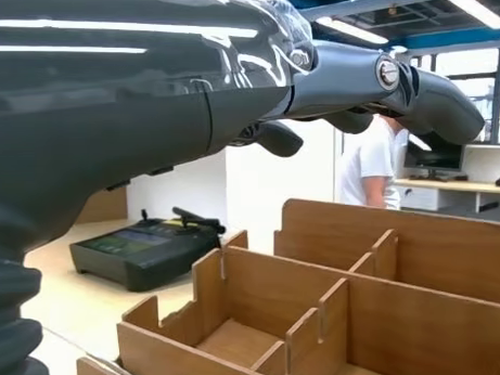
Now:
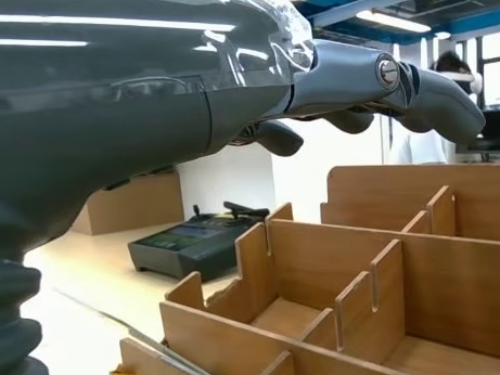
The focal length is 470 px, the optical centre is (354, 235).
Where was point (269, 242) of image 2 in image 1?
[224, 267]
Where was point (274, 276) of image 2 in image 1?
[227, 299]
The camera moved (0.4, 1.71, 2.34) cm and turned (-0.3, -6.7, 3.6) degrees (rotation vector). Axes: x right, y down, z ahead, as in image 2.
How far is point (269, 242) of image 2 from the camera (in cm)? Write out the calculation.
In image 1: (224, 267)
Lens distortion: small
With the camera's turn undone = (224, 267) rotated by (0.3, 6.7, -3.6) degrees = (284, 270)
Disparity in y = 270 − 242 = 28 px
Pixels from centre = 270 − 235 = 35 px
Depth = (focal length × move down − pixels from centre × move ahead) / disparity = (470 × 1.71 − 35 × 2.34) / 28 = (803.7 − 81.9) / 28 = 721.8 / 28 = 25.8 cm
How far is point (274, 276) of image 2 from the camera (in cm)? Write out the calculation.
In image 1: (227, 299)
Lens distortion: small
With the camera's turn undone = (227, 299) rotated by (0.3, 6.7, -3.6) degrees = (289, 301)
Disparity in y = 301 − 276 = 25 px
Pixels from centre = 301 − 235 = 66 px
Depth = (focal length × move down − pixels from centre × move ahead) / disparity = (470 × 1.71 − 66 × 2.34) / 25 = (803.7 − 154.44) / 25 = 649.26 / 25 = 26.0 cm
